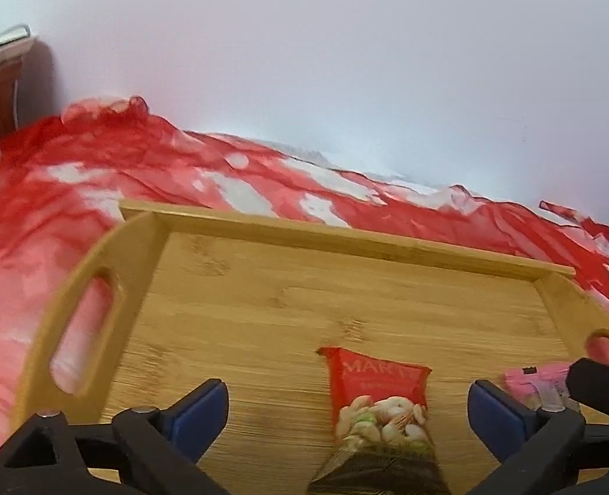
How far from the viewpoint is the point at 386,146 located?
1.838ft

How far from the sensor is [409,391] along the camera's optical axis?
188 mm

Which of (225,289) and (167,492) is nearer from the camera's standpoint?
(167,492)

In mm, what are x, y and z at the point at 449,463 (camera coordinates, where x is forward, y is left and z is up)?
(194, -72, -109)

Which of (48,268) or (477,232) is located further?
(477,232)

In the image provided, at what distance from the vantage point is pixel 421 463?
0.535ft

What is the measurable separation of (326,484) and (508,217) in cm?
40.0

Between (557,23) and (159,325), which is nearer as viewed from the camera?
(159,325)

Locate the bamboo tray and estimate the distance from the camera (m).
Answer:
(249, 291), 0.277 m

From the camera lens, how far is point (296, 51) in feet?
1.64

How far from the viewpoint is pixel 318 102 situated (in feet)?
1.75

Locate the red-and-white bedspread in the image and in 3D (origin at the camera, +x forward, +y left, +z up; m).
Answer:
(33,192), at (0.370, 0.270, 0.059)

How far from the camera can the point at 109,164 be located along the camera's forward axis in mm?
419

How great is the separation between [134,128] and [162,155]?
0.11 metres

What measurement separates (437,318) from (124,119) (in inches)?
18.34

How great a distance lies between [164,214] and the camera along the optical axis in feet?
1.01

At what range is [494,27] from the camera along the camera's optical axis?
452 mm

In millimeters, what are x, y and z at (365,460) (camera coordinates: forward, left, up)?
(163, -24, -87)

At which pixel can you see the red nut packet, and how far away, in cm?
(384,420), 17.2 cm

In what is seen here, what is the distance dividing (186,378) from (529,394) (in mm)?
189
